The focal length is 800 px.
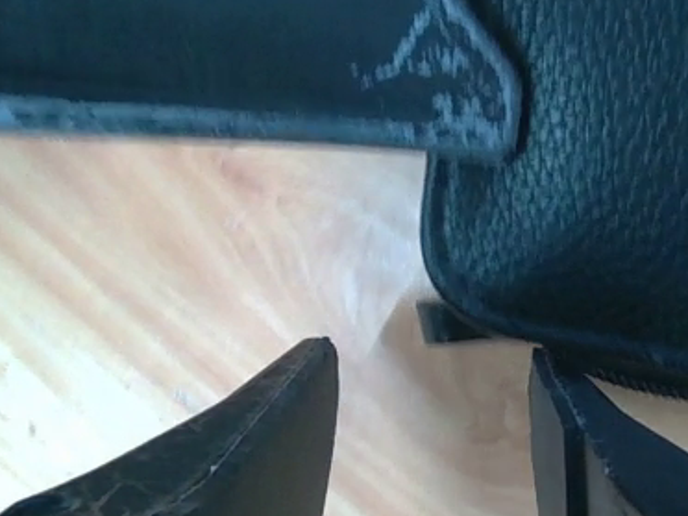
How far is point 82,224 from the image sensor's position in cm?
19.8

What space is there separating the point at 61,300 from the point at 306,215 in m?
0.072

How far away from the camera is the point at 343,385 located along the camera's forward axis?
171mm

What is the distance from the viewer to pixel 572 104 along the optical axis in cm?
11.4

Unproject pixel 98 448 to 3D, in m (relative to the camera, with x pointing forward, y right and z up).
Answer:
(0.207, -0.059, -0.047)

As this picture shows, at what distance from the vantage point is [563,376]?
0.120m

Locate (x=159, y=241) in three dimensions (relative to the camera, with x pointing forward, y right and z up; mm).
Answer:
(188, -41, 4)

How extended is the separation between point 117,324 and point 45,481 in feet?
0.170

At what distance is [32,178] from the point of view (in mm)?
203

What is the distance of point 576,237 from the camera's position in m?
0.116

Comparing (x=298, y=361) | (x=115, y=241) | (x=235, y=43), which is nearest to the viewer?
(x=235, y=43)

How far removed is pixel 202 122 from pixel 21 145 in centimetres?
11.9

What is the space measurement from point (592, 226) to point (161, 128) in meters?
0.062

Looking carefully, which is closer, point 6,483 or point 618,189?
point 618,189

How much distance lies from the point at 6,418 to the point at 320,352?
0.114 metres

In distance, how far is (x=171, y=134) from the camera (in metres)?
0.099

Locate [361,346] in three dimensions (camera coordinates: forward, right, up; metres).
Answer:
(0.168, 0.004, -0.019)

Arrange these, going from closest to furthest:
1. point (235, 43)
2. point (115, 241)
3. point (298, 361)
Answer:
point (235, 43) → point (298, 361) → point (115, 241)

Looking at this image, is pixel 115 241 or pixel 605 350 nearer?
pixel 605 350

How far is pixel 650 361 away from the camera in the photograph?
11.6cm

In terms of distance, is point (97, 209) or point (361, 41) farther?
point (97, 209)

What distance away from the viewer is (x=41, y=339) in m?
0.210
